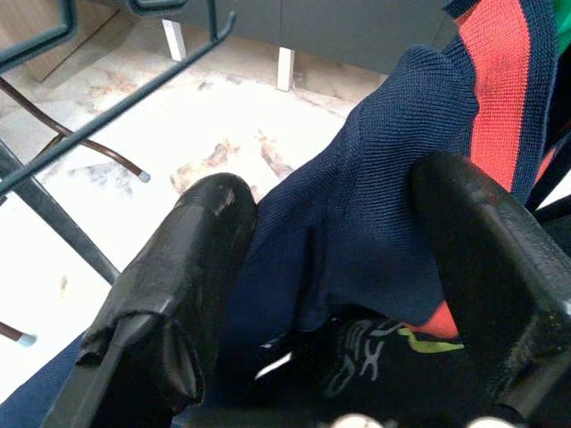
Prompt: Of point column 85, row 305 and point column 377, row 216, is the latter farther from the camera? Write 1 for yes and 0 for no.
Response: 0

Prompt: Point column 283, row 152 closer than 20 in to the lens? Write 1 for yes and 0 for no.
Response: 0

Prompt: Tell me the distance from the viewpoint to point column 489, row 378. (Unit: inches)
Response: It's roughly 2.5 in from the lens.

Prompt: Of point column 438, row 113 and point column 328, row 119, which lies nearer to the camera?
Response: Looks like point column 438, row 113.

Prompt: Estimate, in the real 3D scene, the distance from point column 489, row 378 to point column 42, row 159. (Unit: inches)
Response: Around 8.2 in, point to point.

Prompt: Point column 377, row 216 and point column 438, row 113: distance? (Unit: inches)
Response: ~1.2 in

